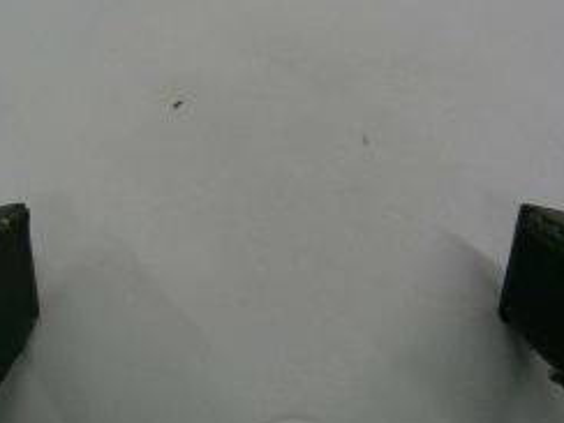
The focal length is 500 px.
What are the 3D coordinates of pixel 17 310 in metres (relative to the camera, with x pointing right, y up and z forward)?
(-0.043, -0.016, 0.077)

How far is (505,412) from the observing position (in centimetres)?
9.6

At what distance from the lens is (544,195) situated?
0.116m

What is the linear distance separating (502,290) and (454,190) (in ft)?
0.076

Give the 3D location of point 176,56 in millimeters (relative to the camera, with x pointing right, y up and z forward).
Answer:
(-26, 39, 123)

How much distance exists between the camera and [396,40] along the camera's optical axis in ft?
0.431

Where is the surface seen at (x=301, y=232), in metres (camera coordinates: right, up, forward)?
(0.004, -0.004, 0.106)

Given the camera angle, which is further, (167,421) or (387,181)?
(387,181)

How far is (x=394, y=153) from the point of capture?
117 mm

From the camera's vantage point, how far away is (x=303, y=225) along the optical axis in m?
0.107

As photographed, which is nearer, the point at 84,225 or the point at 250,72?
the point at 84,225

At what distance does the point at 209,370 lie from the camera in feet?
0.304

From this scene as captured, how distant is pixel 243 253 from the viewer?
0.103 m

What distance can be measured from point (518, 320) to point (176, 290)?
62mm

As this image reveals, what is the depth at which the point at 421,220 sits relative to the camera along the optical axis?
110 mm

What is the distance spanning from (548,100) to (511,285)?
60 millimetres

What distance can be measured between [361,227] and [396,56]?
0.049 m

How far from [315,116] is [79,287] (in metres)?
0.065

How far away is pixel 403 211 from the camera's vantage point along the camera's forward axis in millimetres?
111

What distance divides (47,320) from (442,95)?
4.01 inches
